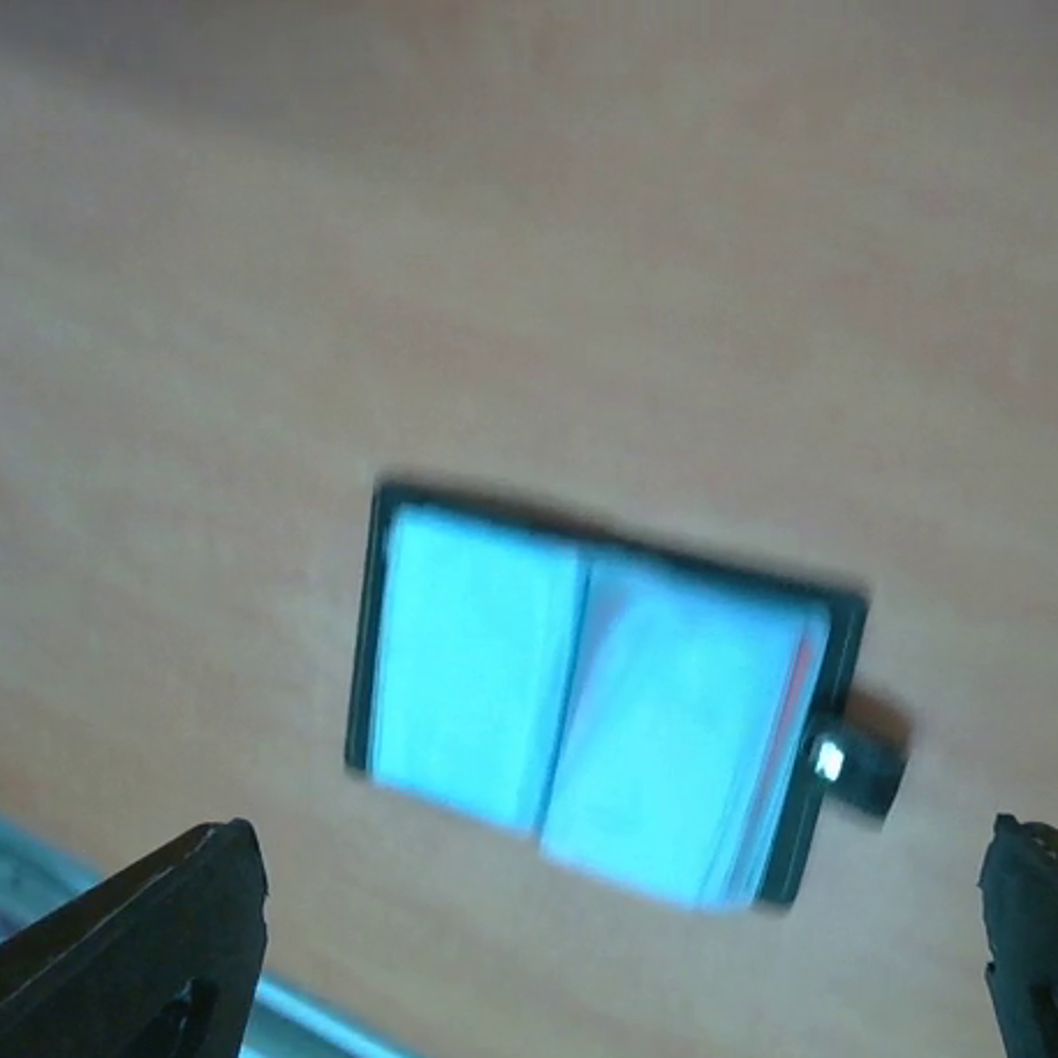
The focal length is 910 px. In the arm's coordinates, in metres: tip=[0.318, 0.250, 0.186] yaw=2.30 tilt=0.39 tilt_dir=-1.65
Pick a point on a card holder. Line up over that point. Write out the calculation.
Card holder: pixel (841, 762)
Spot straight below the gripper: (793, 568)
Offset right in the picture: about 0.016 m
Offset up in the picture: about -0.053 m
Picture right, in the arm's axes = (cos(yaw), sin(yaw)) = (cos(2.30), sin(2.30)) = (-0.666, 0.746)
Picture up, in the arm's axes = (-sin(yaw), cos(yaw)) = (-0.746, -0.666)
Move = offset right * picture right + offset up * picture up = 0.016 * (-0.666, 0.746) + (-0.053) * (-0.746, -0.666) = (0.029, 0.047) m
Goal = tip + move = (0.318, 0.250) + (0.029, 0.047) = (0.347, 0.297) m
Distance to move = sqrt(0.029^2 + 0.047^2) = 0.055 m
Lined up already (within 0.02 m)? 0.055 >= 0.02, so no
